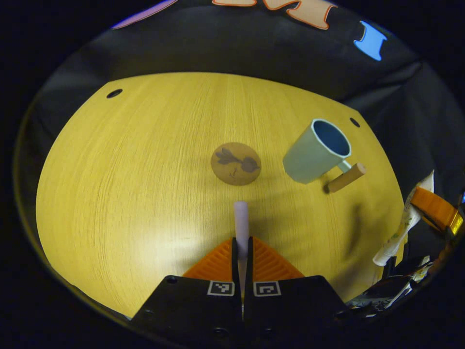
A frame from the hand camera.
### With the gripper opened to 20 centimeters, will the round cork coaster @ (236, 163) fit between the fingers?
yep

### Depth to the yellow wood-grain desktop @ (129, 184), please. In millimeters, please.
191 millimeters

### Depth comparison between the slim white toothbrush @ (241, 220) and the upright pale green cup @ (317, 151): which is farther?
the upright pale green cup

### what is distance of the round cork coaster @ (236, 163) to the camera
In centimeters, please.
25.0 centimeters

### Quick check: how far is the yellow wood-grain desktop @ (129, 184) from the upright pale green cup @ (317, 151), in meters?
0.282 meters

